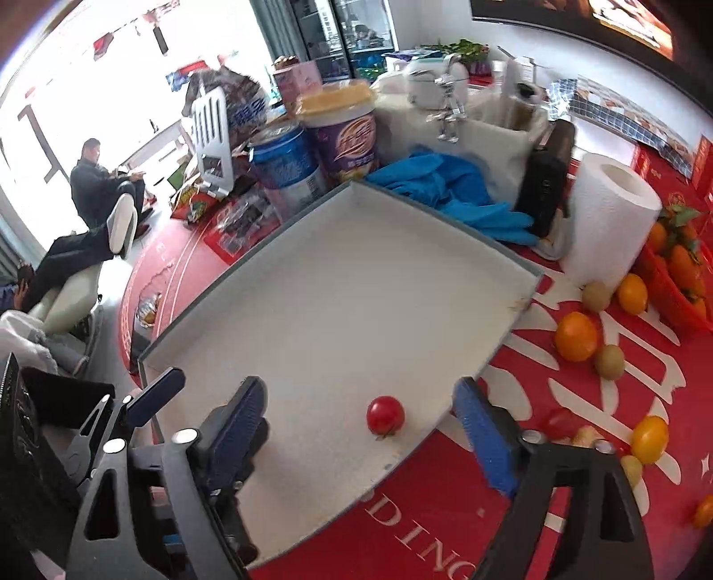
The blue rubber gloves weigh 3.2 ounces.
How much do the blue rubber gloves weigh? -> The blue rubber gloves weigh 3.2 ounces.
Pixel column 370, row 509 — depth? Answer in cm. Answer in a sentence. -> Pixel column 370, row 509 sits about 13.4 cm away.
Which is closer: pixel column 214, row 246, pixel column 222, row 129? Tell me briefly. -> Pixel column 222, row 129, it seems.
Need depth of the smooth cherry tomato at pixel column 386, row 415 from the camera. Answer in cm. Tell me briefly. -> About 14.3 cm from the camera.
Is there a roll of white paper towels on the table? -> Yes, there is
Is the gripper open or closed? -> The gripper is open, with its jaws apart.
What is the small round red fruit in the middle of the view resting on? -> A white tray
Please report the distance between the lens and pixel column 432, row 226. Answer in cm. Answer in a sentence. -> It's roughly 22.0 cm from the lens.
